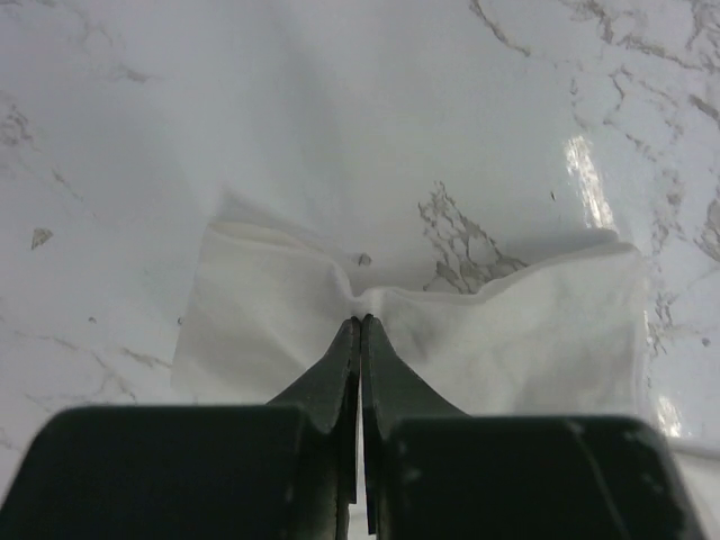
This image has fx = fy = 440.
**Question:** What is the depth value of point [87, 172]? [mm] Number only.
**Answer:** 158

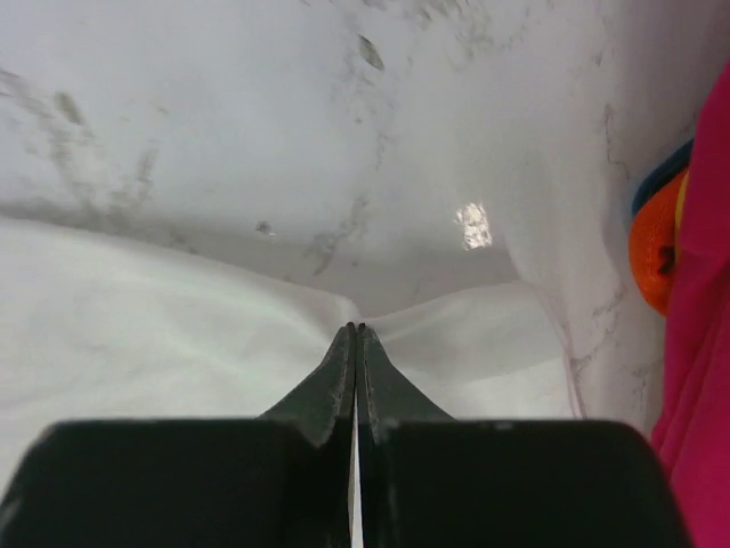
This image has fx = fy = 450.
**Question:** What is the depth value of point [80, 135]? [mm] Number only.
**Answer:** 188

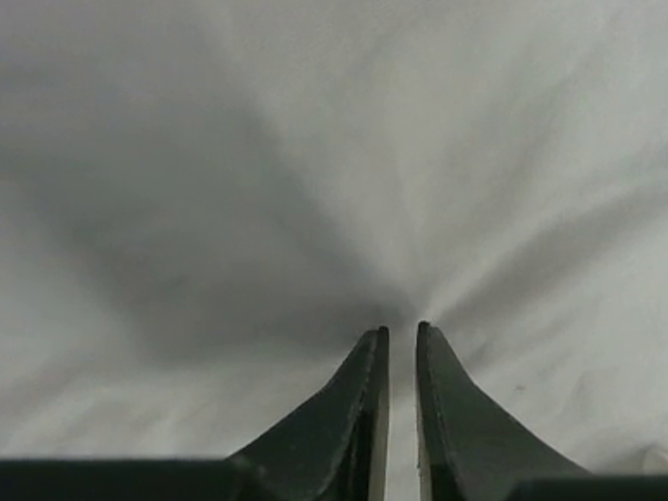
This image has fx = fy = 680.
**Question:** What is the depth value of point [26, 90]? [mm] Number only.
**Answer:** 108

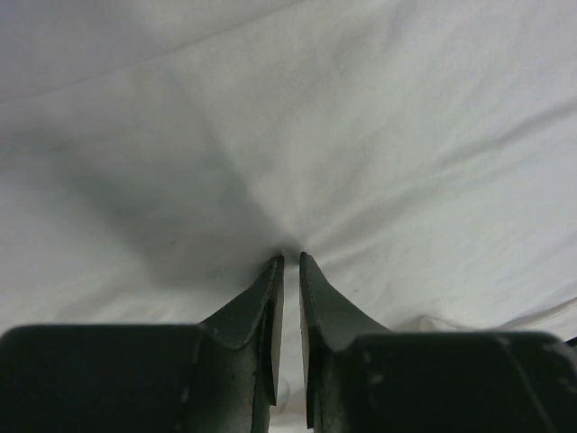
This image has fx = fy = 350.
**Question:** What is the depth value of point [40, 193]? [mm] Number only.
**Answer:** 104

